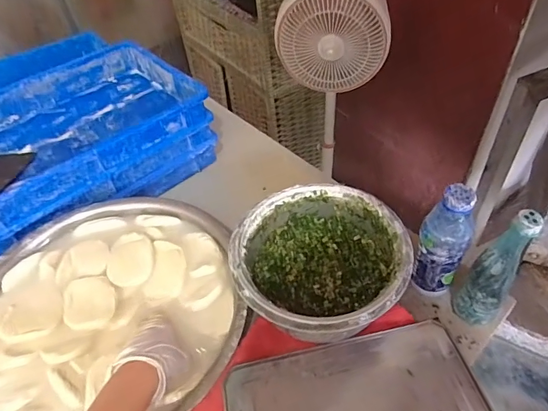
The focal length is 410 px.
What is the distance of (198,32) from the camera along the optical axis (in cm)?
153.7

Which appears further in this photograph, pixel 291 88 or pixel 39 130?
pixel 291 88

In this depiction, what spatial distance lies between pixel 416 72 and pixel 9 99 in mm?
1000

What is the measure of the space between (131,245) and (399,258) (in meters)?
0.402

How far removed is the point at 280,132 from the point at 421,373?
104.0 centimetres

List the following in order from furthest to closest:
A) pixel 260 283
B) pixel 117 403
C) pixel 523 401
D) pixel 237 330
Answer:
pixel 523 401 → pixel 260 283 → pixel 237 330 → pixel 117 403

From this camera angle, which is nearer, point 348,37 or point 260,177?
point 348,37

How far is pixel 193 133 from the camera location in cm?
81.8

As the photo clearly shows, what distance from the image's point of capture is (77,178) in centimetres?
69.4

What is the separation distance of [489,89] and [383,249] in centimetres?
60.0

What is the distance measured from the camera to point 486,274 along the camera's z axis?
20.37 inches

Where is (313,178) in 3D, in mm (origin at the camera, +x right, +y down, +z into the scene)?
(94, -63, 947)

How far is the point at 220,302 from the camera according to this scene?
56.7 cm

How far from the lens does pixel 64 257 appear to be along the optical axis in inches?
25.08

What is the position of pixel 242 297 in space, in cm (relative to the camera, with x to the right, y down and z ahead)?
(-4.0, 12.1, 53.7)

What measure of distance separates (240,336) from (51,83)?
68.7cm

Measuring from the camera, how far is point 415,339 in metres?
0.588

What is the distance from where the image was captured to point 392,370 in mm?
566

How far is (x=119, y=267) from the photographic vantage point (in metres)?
0.618

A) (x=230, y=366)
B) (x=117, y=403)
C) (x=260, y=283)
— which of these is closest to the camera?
(x=117, y=403)

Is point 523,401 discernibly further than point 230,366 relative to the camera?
Yes

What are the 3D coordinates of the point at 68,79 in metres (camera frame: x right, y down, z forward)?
(-0.421, -0.260, 0.885)

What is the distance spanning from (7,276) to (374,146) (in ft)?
3.790
